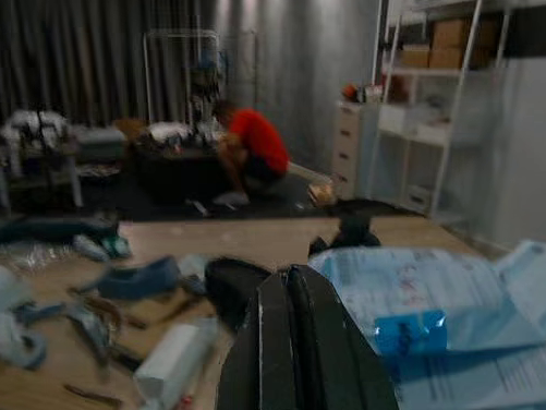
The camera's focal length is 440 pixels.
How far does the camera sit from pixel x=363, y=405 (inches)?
2.6 in

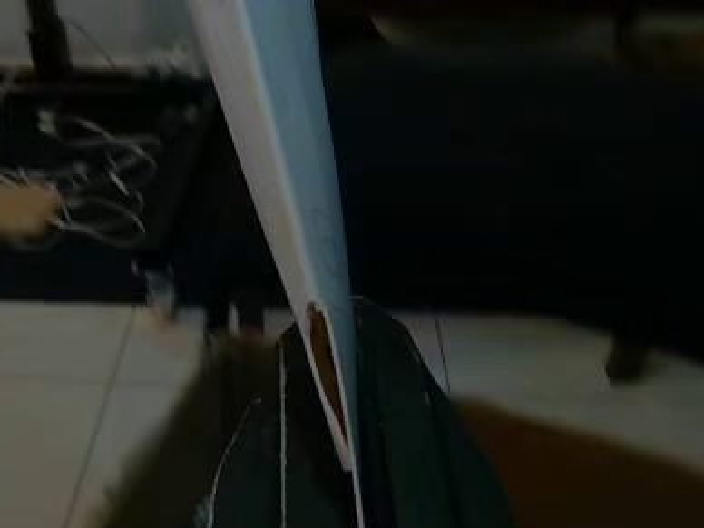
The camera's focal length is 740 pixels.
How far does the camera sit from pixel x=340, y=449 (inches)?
3.0 in

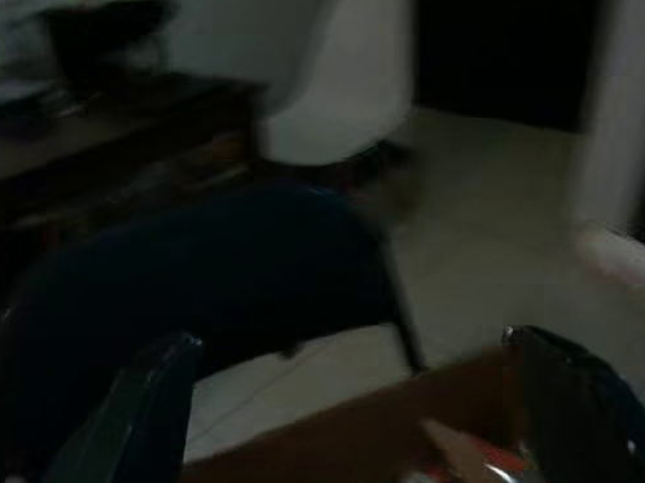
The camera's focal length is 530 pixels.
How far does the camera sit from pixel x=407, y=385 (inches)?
20.3 in

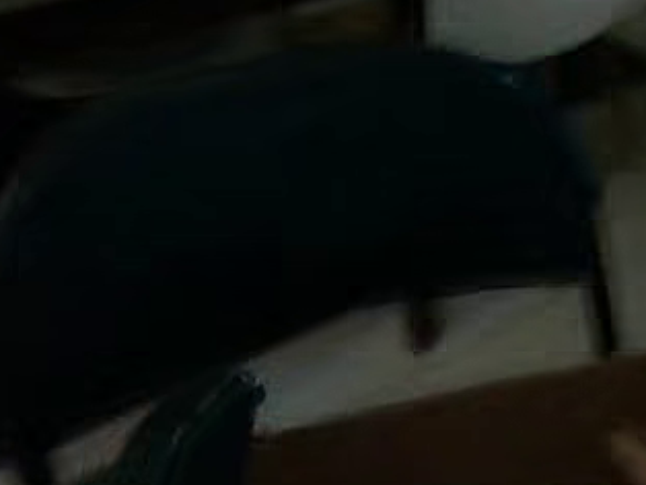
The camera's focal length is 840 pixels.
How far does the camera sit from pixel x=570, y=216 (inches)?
23.7 in

